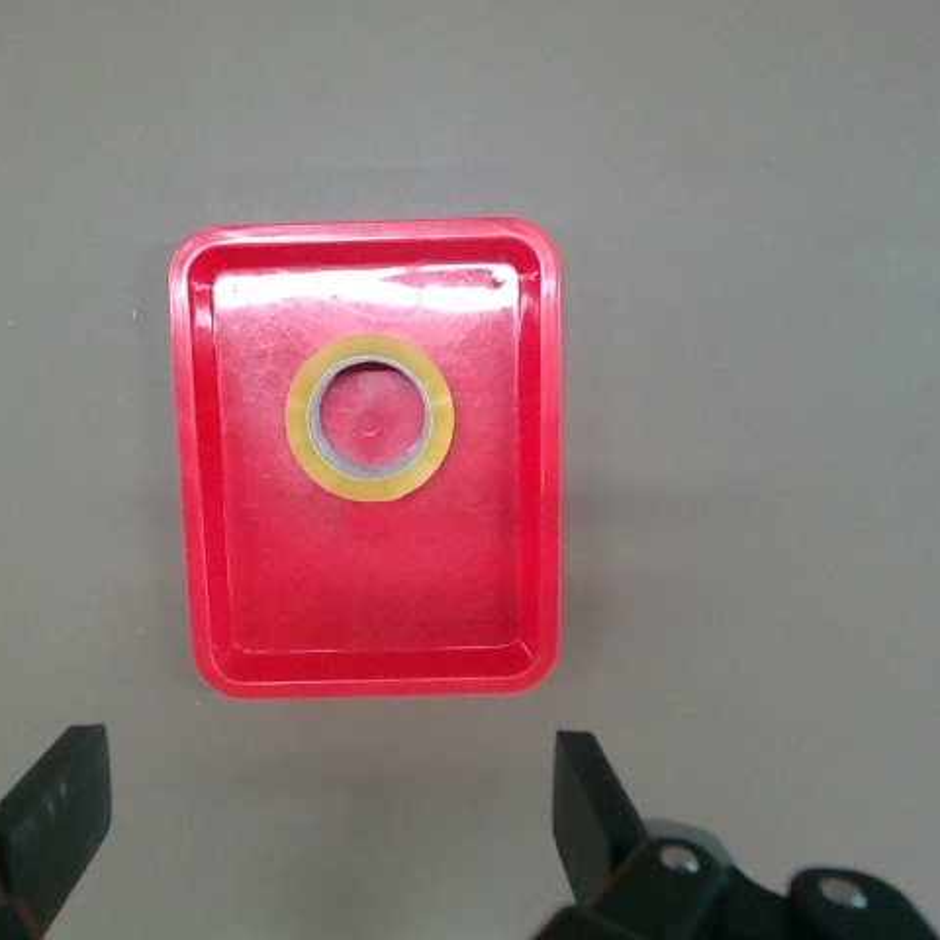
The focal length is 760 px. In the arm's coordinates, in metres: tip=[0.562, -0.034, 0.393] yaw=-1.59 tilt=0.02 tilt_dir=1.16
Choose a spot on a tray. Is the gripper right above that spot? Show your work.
Tray: at (345, 588)
Going straight down, the gripper lands at: (379, 495)
Gap right in the image ≈ -0.026 m
Gap up in the image ≈ -0.071 m
Image right, in the arm's axes = (cos(yaw), sin(yaw)) = (cos(-1.59), sin(-1.59)) = (-0.019, -1.000)
Image up, in the arm's axes = (-sin(yaw), cos(yaw)) = (1.000, -0.019)
Move = gap right × image right + gap up × image up = -0.026 × (-0.019, -1.000) + (-0.071) × (1.000, -0.019) = (-0.071, 0.027) m
Goal = tip + move = (0.562, -0.034) + (-0.071, 0.027) = (0.491, -0.007) m
Length of the move = √((-0.071)² + 0.027²) = 0.076 m
Lined up (within 0.02 m)? 0.076 ≥ 0.02, so no
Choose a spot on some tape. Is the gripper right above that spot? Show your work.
Tape: at (433, 439)
Going straight down, the gripper lands at: (379, 495)
Gap right in the image ≈ 0.038 m
Gap up in the image ≈ 0.045 m
Image right, in the arm's axes = (cos(yaw), sin(yaw)) = (cos(-1.59), sin(-1.59)) = (-0.019, -1.000)
Image up, in the arm's axes = (-sin(yaw), cos(yaw)) = (1.000, -0.019)
Move = gap right × image right + gap up × image up = 0.038 × (-0.019, -1.000) + 0.045 × (1.000, -0.019) = (0.044, -0.039) m
Goal = tip + move = (0.562, -0.034) + (0.044, -0.039) = (0.606, -0.073) m
Length of the move = √(0.044² + (-0.039)²) = 0.059 m
Lined up (within 0.02 m)? 0.059 ≥ 0.02, so no
